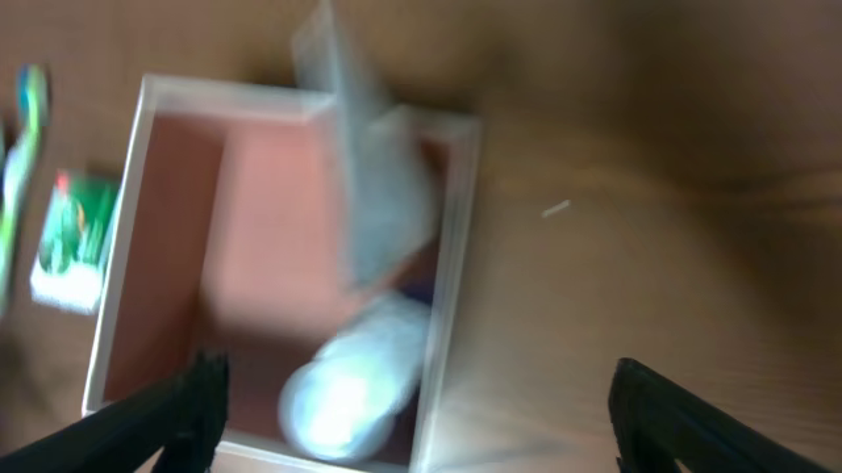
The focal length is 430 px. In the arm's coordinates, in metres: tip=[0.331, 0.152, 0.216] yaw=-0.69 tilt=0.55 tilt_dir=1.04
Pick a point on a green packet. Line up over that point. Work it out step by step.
Green packet: at (76, 235)
Going straight down, the gripper lands at: (447, 317)
Gap right in the image ≈ -0.281 m
Gap up in the image ≈ 0.059 m
Image right, in the arm's axes = (cos(yaw), sin(yaw)) = (cos(-0.69), sin(-0.69)) = (0.771, -0.637)
Image up, in the arm's axes = (-sin(yaw), cos(yaw)) = (0.637, 0.771)
Move = gap right × image right + gap up × image up = -0.281 × (0.771, -0.637) + 0.059 × (0.637, 0.771) = (-0.179, 0.224) m
New position = tip + move = (0.331, 0.152) + (-0.179, 0.224) = (0.152, 0.376) m
Length of the move = √((-0.179)² + 0.224²) = 0.287 m
Already lined up (within 0.02 m)? 0.287 ≥ 0.02, so no
